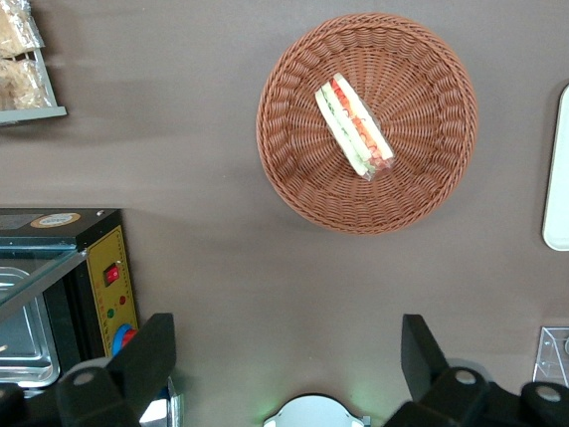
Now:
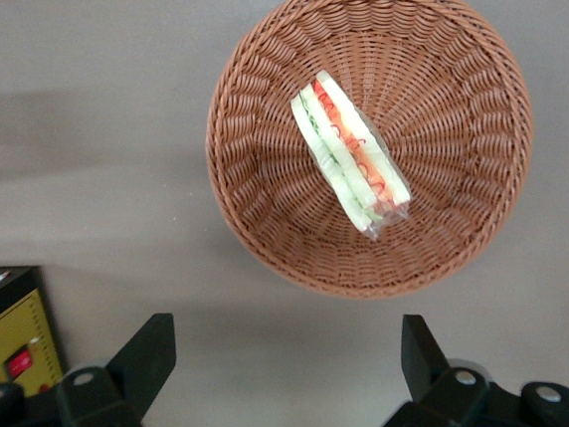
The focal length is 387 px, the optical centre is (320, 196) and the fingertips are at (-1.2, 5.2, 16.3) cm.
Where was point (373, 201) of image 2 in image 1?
[369, 157]
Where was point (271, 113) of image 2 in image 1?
[300, 101]
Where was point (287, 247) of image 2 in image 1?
[307, 196]
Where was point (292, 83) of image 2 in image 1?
[316, 80]
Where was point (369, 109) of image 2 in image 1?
[368, 101]
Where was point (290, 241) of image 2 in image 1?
[309, 193]
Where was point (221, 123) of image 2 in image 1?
[268, 106]
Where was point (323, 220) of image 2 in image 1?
[333, 179]
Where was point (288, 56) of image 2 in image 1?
[315, 62]
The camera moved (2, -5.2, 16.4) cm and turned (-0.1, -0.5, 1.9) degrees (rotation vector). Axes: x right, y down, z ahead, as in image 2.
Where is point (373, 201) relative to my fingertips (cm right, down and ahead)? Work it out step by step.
Same point in image 1: (369, 157)
Lens distortion: small
Without the rotation = (369, 157) rotated by (0.1, 0.5, -1.9) degrees = (371, 155)
Parallax in y = 155 - 201 = -46 px
Pixels from centre = 155 - 196 = -41 px
Depth = (focal length · move down - pixels from centre · move ahead) / parallax = (387 · (-5.2) - (-41) · 16.4) / (-46) = (-2012.4 - (-672.4)) / (-46) = -1340 / (-46) = 29.1 cm
Right of the camera = (x - centre x) · depth / focal length = (373 - 320) · 29.1 / 387 = 4.0 cm
Down from the camera = (y - centre y) · depth / focal length = (201 - 196) · 29.1 / 387 = 0.4 cm
Offset = (right, down, depth) - fingertips = (4.0, 0.4, 29.1) - (-1.2, 5.2, 16.3) = (5.2, -4.8, 12.8) cm
Between the fingers? no
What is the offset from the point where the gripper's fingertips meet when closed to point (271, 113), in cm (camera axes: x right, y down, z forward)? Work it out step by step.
Same point in image 1: (300, 101)
Lens distortion: small
Without the rotation = (300, 101) rotated by (0.1, 0.5, -1.9) degrees = (300, 101)
Parallax in x = 300 - 271 = 29 px
Pixels from centre = 300 - 320 = -20 px
Depth = (focal length · move right - pixels from centre · move ahead) / parallax = (387 · 2 - (-20) · 16.4) / 29 = (774 - (-328)) / 29 = 1102 / 29 = 38.0 cm
Right of the camera = (x - centre x) · depth / focal length = (271 - 320) · 38.0 / 387 = -4.8 cm
Down from the camera = (y - centre y) · depth / focal length = (113 - 196) · 38.0 / 387 = -8.1 cm
Offset = (right, down, depth) - fingertips = (-4.8, -8.1, 38.0) - (-1.2, 5.2, 16.3) = (-3.6, -13.3, 21.7) cm
Between the fingers? no
